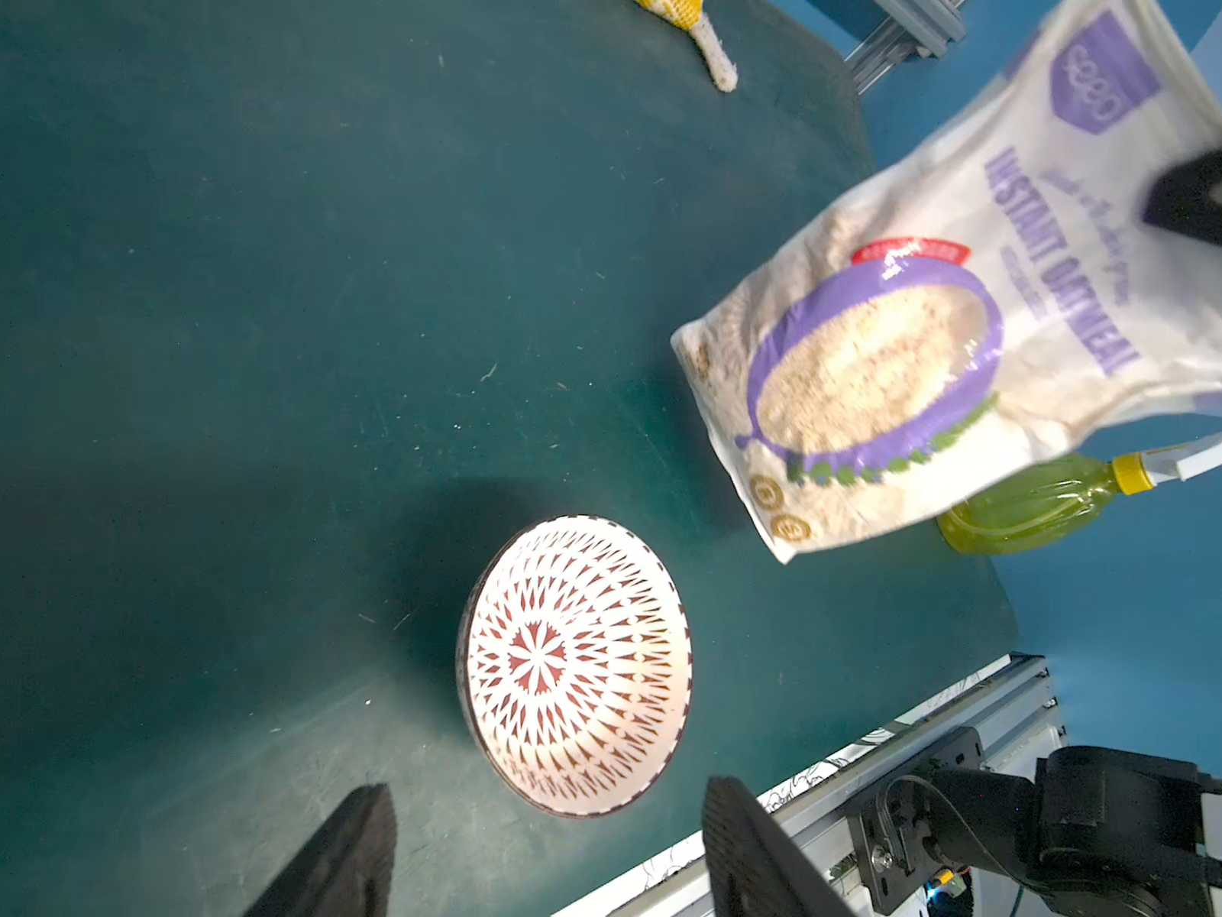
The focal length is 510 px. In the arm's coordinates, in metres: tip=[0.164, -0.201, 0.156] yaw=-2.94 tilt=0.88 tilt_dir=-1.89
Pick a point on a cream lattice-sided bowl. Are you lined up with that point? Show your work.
Cream lattice-sided bowl: at (572, 635)
Spot straight below the gripper: (370, 703)
Error right in the picture ≈ 0.090 m
Error up in the picture ≈ 0.026 m
Picture right, in the arm's axes = (cos(yaw), sin(yaw)) = (cos(-2.94), sin(-2.94)) = (-0.980, -0.200)
Picture up, in the arm's axes = (-sin(yaw), cos(yaw)) = (0.200, -0.980)
Move = error right * picture right + error up * picture up = 0.090 * (-0.980, -0.200) + 0.026 * (0.200, -0.980) = (-0.083, -0.043) m
Goal = tip + move = (0.164, -0.201) + (-0.083, -0.043) = (0.081, -0.244) m
Distance to move = sqrt((-0.083)^2 + (-0.043)^2) = 0.093 m
Lined up (within 0.02 m)? 0.093 >= 0.02, so no
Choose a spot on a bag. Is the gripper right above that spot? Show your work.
Bag: at (980, 316)
Spot straight below the gripper: (370, 703)
Error right in the picture ≈ 0.204 m
Error up in the picture ≈ 0.150 m
Picture right, in the arm's axes = (cos(yaw), sin(yaw)) = (cos(-2.94), sin(-2.94)) = (-0.980, -0.200)
Picture up, in the arm's axes = (-sin(yaw), cos(yaw)) = (0.200, -0.980)
Move = error right * picture right + error up * picture up = 0.204 * (-0.980, -0.200) + 0.150 * (0.200, -0.980) = (-0.170, -0.188) m
Goal = tip + move = (0.164, -0.201) + (-0.170, -0.188) = (-0.006, -0.389) m
Distance to move = sqrt((-0.170)^2 + (-0.188)^2) = 0.253 m
Lined up (within 0.02 m)? 0.253 >= 0.02, so no
